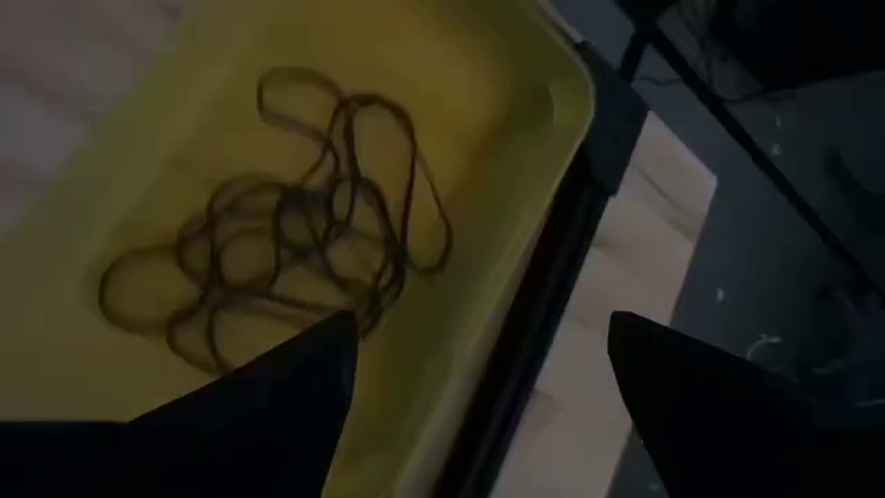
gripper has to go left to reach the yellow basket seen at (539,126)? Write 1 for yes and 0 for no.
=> 0
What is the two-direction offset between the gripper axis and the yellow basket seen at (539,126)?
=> right 31 mm / up 37 mm
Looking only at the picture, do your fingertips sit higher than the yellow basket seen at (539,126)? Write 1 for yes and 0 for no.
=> 0
